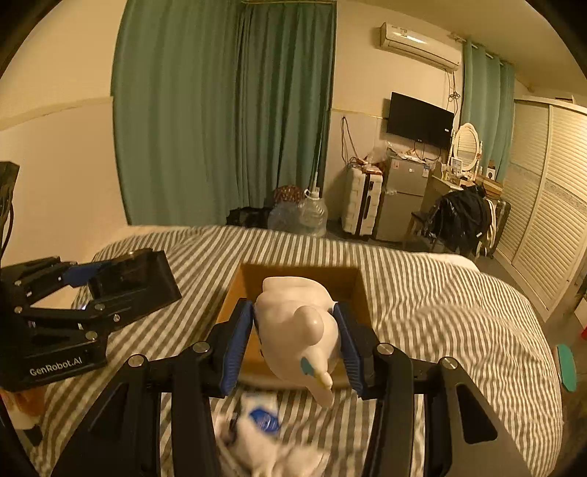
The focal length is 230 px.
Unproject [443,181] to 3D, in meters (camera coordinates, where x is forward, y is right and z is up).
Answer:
(1.680, 1.386, 0.592)

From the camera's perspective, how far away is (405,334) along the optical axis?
0.354m

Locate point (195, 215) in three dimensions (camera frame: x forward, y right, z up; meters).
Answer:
(1.469, -0.676, 0.215)

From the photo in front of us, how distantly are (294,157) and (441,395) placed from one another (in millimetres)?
2372

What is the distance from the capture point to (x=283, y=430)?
0.239 meters

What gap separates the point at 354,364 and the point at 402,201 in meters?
2.004

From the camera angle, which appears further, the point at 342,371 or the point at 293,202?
the point at 293,202

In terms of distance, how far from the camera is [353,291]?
1.311ft

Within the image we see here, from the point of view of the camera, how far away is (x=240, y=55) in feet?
5.151

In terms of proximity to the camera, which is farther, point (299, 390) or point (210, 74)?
point (210, 74)

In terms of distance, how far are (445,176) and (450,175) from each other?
6.1cm

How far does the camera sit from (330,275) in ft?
1.287

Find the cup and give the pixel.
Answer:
(128, 278)

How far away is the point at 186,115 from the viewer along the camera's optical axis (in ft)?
3.633

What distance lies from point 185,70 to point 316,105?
133.5 cm

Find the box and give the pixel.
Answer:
[234, 293]

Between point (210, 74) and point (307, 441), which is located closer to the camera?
point (307, 441)

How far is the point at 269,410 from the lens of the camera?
25.3 centimetres

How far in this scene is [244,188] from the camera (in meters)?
2.281
